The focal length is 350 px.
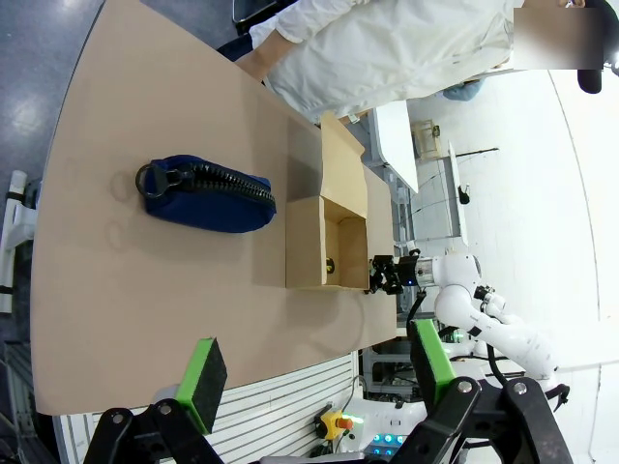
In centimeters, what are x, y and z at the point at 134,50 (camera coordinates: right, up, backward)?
(-26.4, 28.1, -42.9)

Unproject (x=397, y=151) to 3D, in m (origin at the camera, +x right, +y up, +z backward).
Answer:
(0.389, 0.385, -1.507)

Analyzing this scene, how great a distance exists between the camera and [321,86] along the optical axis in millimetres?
803

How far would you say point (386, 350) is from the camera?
2855 mm

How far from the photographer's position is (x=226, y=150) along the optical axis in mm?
594

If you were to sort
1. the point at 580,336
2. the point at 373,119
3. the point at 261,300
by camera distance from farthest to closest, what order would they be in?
the point at 580,336
the point at 373,119
the point at 261,300

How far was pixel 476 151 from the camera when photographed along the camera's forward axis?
411.5 centimetres

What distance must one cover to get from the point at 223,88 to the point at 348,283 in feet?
1.836

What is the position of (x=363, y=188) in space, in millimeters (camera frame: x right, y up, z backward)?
(136, 126, -884)

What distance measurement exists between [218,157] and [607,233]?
4.522m

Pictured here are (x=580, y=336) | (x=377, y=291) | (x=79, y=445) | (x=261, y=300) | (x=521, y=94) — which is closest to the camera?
(x=79, y=445)

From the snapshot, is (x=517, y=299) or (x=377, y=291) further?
(x=517, y=299)

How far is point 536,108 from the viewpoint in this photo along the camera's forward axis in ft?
12.390

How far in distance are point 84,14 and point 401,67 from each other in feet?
4.498

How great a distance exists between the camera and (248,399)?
75.0 centimetres

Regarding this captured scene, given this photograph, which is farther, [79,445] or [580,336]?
[580,336]

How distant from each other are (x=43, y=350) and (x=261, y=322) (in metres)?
0.395

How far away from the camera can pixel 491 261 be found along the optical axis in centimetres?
392.9

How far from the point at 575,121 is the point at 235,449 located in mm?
4986

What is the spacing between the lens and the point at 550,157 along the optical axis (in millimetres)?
3631

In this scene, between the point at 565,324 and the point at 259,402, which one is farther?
the point at 565,324

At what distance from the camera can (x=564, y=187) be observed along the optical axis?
137.79 inches

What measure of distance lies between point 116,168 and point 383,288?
832 millimetres
